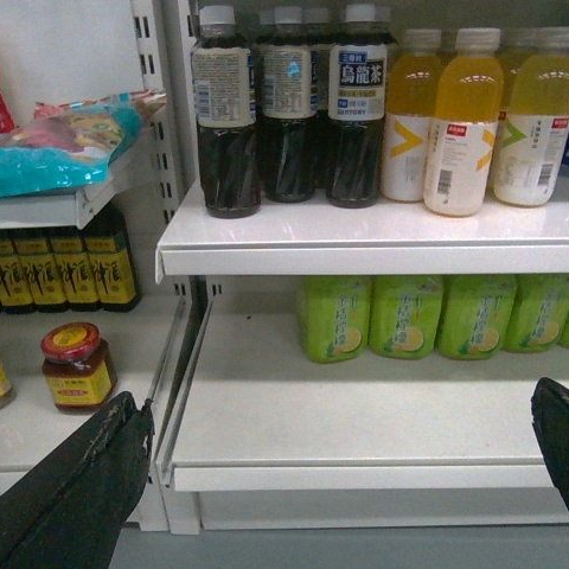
How far are you from the teal packet at pixel (19, 161)? Measure from the fingertips. In inches, please. A rough figure will do. 17 in in a straight line.
